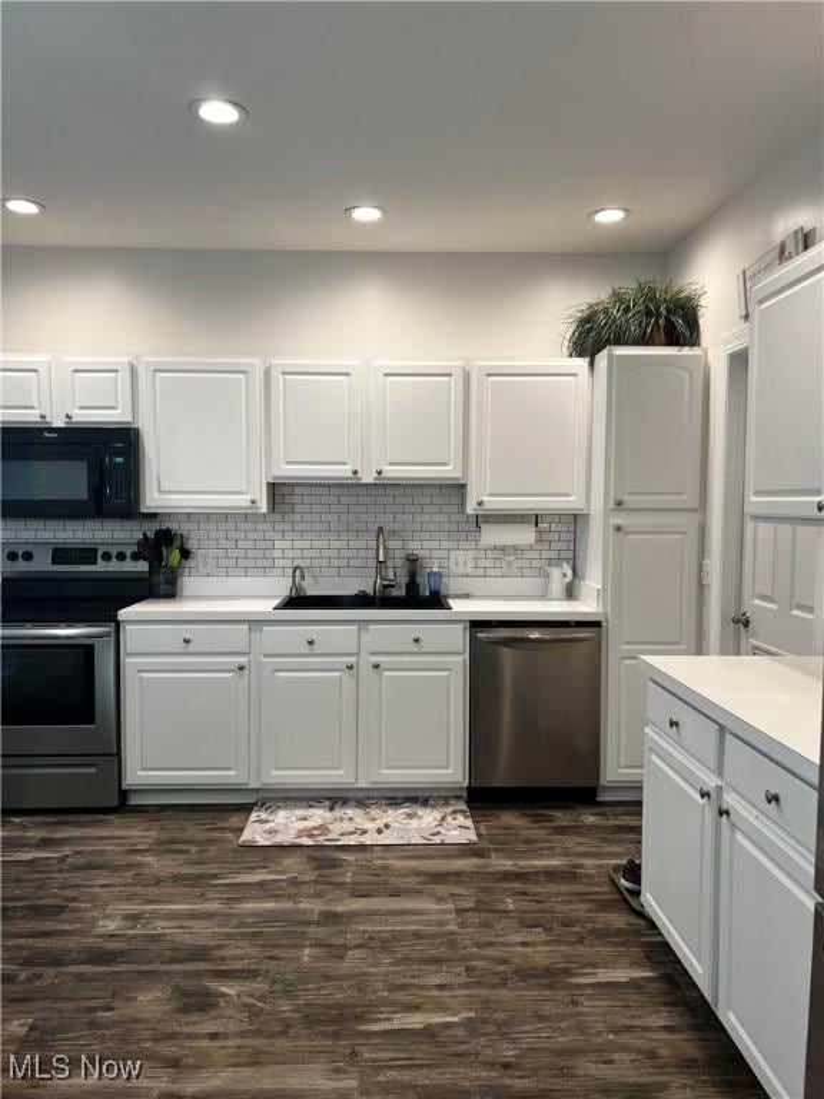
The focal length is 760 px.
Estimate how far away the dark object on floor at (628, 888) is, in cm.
271.2
